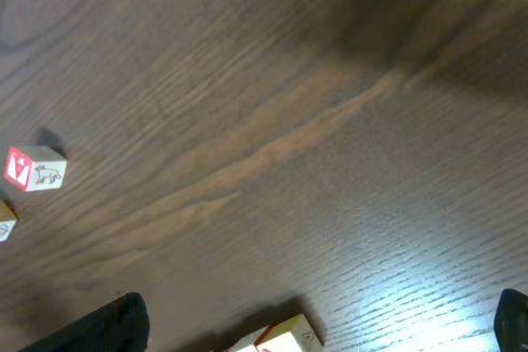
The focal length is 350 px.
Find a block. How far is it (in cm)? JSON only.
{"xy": [35, 166], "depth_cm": 29.0}
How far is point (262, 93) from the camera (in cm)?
24.9
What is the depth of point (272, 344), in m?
0.237
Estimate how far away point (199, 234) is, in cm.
28.0
